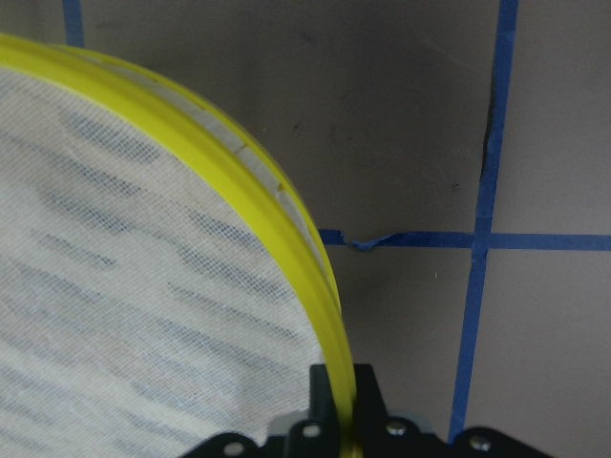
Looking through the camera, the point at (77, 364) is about 0.164 meters away.
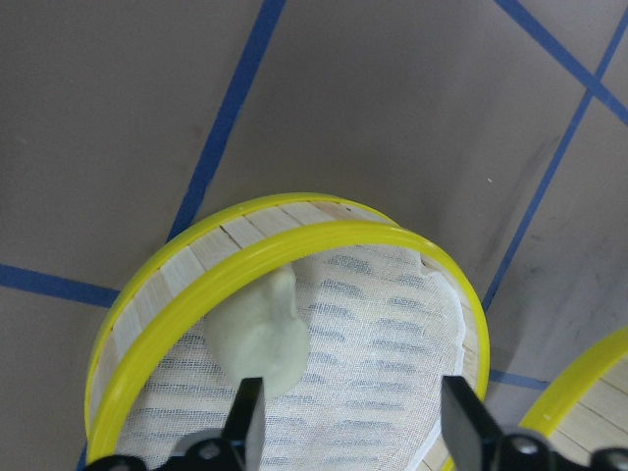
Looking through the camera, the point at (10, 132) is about 0.187 meters away.
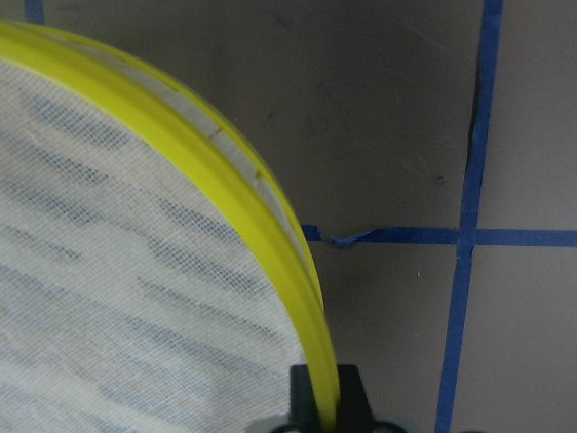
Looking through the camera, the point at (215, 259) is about 0.148 meters away.
